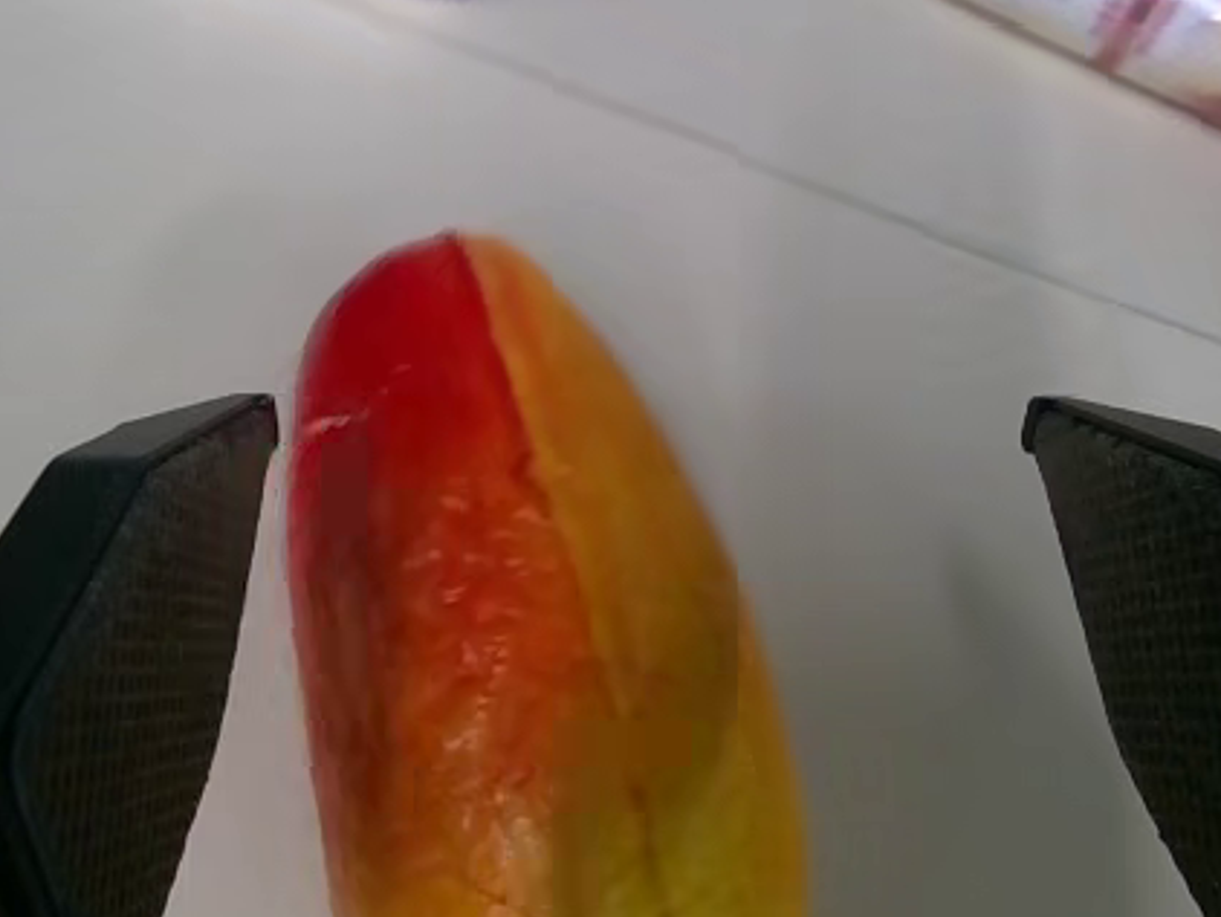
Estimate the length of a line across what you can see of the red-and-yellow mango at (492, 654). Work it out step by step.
Real span ≈ 4.8 cm
Edges: (301, 679), (749, 622)
Span in pixels = √((749 − 301)² + (679 − 622)²) = 452 px
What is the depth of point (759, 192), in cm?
22.2
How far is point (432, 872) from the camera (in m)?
0.100
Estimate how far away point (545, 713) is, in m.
0.102
